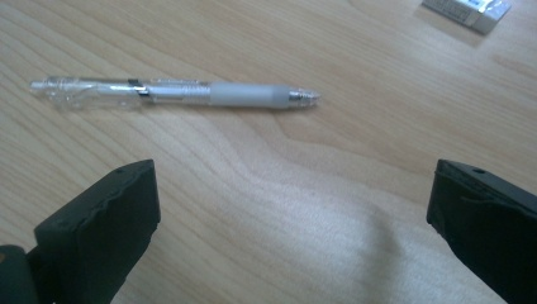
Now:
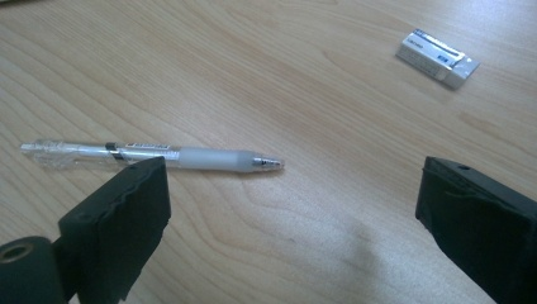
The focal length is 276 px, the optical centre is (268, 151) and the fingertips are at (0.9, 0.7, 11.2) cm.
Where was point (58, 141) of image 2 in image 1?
[74, 78]
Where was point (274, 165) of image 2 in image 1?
[311, 100]
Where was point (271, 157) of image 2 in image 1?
[308, 91]
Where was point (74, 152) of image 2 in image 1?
[92, 89]
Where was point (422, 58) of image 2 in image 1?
[451, 3]
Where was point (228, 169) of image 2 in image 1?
[262, 105]
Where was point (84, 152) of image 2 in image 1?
[103, 90]
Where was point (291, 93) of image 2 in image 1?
[320, 37]
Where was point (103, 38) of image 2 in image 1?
out of view
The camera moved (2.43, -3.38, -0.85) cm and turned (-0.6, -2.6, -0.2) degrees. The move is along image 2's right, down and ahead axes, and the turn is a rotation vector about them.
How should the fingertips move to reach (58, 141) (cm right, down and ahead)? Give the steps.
In image 1: (74, 78)
Lens distortion: small
With the camera's turn undone = (74, 78) rotated by (0.6, 2.6, 0.2) degrees = (92, 76)
Disparity in y = 76 - 141 = -65 px
Pixels from centre = 76 - 151 = -75 px
Depth = (focal length * move down - pixels from centre * move ahead) / disparity = (276 * (-3.38) - (-75) * (-0.85)) / (-65) = (-932.88 - 63.75) / (-65) = -996.63 / (-65) = 15.3 cm
Right of the camera = (x - centre x) * depth / focal length = (58 - 268) * 15.3 / 276 = -11.6 cm
Down from the camera = (y - centre y) * depth / focal length = (141 - 151) * 15.3 / 276 = -0.6 cm
Offset = (right, down, depth) - fingertips = (-11.6, -0.6, 15.3) - (0.9, 0.7, 11.2) = (-12.5, -1.3, 4.1) cm
Between the fingers? no
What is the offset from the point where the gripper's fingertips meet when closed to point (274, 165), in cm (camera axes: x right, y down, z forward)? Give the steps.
In image 1: (311, 100)
Lens distortion: small
With the camera's turn undone = (311, 100) rotated by (0.6, 2.6, 0.2) degrees = (324, 97)
Disparity in y = 97 - 165 = -68 px
Pixels from centre = 97 - 151 = -54 px
Depth = (focal length * move down - pixels from centre * move ahead) / disparity = (276 * (-3.38) - (-54) * (-0.85)) / (-68) = (-932.88 - 45.9) / (-68) = -978.78 / (-68) = 14.4 cm
Right of the camera = (x - centre x) * depth / focal length = (274 - 268) * 14.4 / 276 = 0.3 cm
Down from the camera = (y - centre y) * depth / focal length = (165 - 151) * 14.4 / 276 = 0.7 cm
Offset = (right, down, depth) - fingertips = (0.3, 0.7, 14.4) - (0.9, 0.7, 11.2) = (-0.6, 0.0, 3.2) cm
Between the fingers? no
